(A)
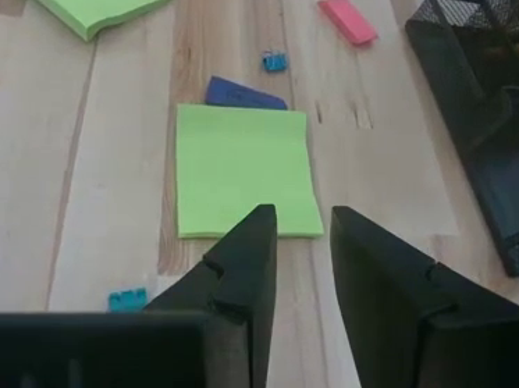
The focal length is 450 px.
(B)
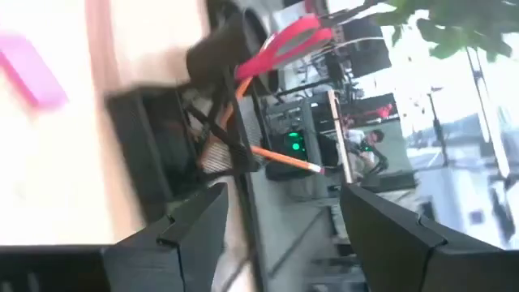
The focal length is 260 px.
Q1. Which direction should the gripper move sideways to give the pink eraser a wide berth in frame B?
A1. right

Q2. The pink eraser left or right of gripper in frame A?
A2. right

